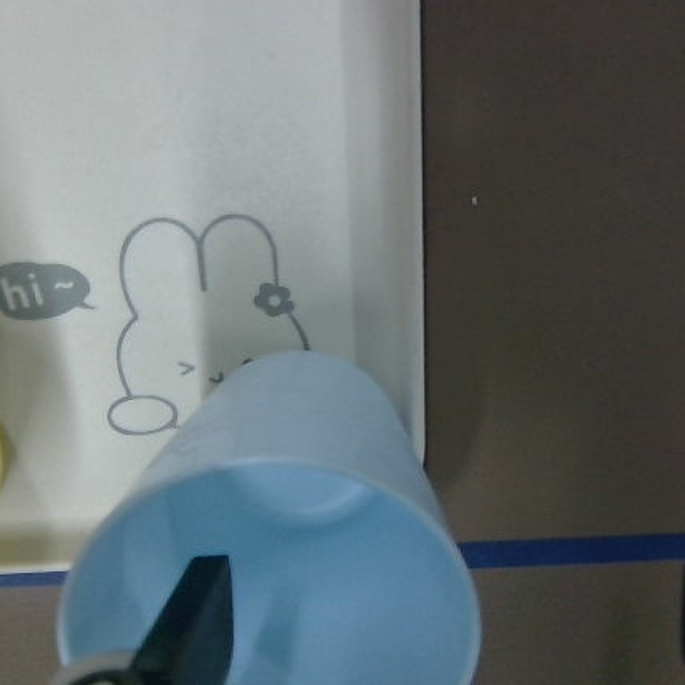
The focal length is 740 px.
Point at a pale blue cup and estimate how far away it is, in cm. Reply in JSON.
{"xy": [368, 604], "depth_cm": 18.2}
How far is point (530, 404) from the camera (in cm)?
22.1
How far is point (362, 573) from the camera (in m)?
0.192
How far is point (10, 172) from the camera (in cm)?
19.0
